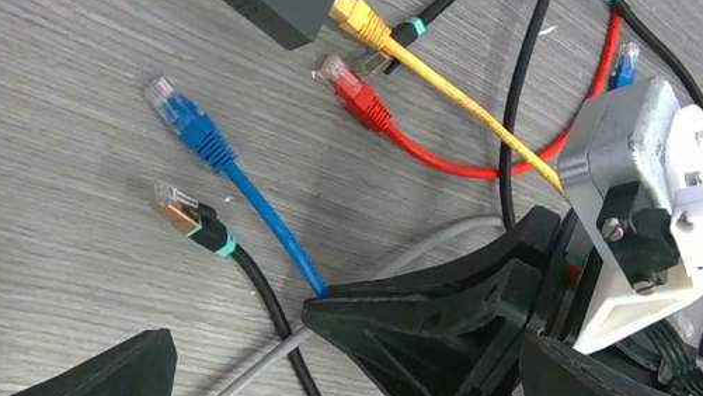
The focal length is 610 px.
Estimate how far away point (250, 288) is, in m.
0.286
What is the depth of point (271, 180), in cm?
28.4
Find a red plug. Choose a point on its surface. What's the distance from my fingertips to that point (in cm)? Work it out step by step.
Where the fingertips would meet: at (343, 341), depth ~ 14.9 cm
Red plug: at (362, 103), depth ~ 29.3 cm
Forward = object depth - fingertip depth = 29.3 - 14.9 = 14.4 cm
Right of the fingertips ~ 0.6 cm
Down from the fingertips ~ -9.7 cm
Total distance = sqrt(forward**2 + right**2 + down**2) = sqrt(14.4**2 + 0.6**2 + (-9.7)**2) = 17.4 cm
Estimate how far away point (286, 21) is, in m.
0.252
